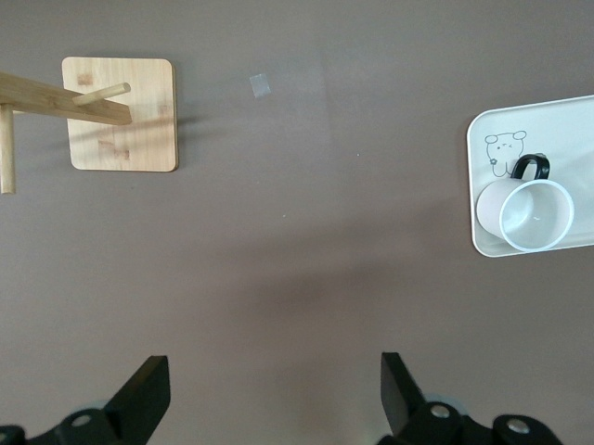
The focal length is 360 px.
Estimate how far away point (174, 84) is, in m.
0.517
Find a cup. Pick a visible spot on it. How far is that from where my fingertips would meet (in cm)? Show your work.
Where the fingertips would meet: at (277, 362), depth: about 16.4 cm
Cup: at (531, 213), depth: about 54.2 cm
Forward = object depth - fingertip depth = 54.2 - 16.4 = 37.8 cm
Right of the fingertips: about 36.2 cm
Down from the fingertips: about -8.2 cm
Total distance = sqrt(forward^2 + right^2 + down^2) = sqrt(37.8^2 + 36.2^2 + (-8.2)^2) = 53.0 cm
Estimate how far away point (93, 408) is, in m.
0.111
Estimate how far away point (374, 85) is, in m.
0.512
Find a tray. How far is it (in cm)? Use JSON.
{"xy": [483, 139], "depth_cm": 52.1}
